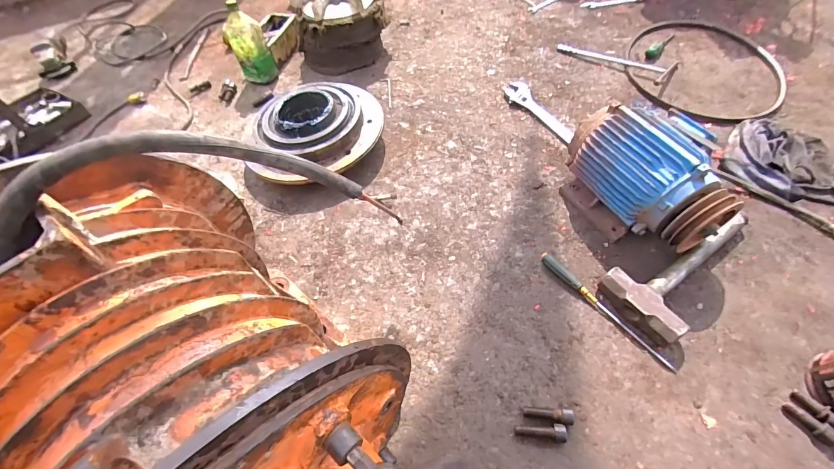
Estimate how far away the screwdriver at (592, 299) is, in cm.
62.6
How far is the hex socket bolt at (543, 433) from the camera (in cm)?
52.3
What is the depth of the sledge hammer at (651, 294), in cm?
63.9
